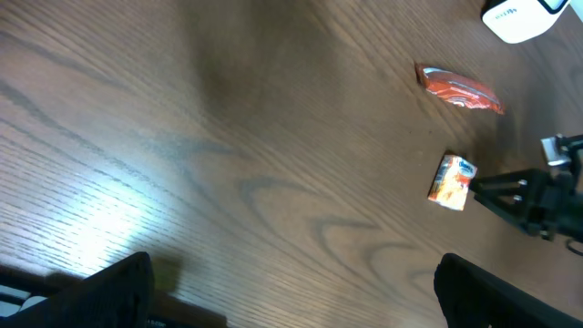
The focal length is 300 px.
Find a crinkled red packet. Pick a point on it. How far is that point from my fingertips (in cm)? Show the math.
Where the fingertips would meet: pixel (290, 269), depth ≈ 9.5 cm
Crinkled red packet: pixel (465, 92), depth ≈ 43.5 cm
Forward = object depth − fingertip depth = 43.5 − 9.5 = 34.0 cm
Right of the fingertips ≈ 25.6 cm
Down from the fingertips ≈ -14.1 cm
Total distance = √(forward² + right² + down²) = √(34.0² + 25.6² + (-14.1)²) = 44.8 cm
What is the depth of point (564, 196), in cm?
34.3
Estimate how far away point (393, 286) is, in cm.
45.8
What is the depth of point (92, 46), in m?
0.281
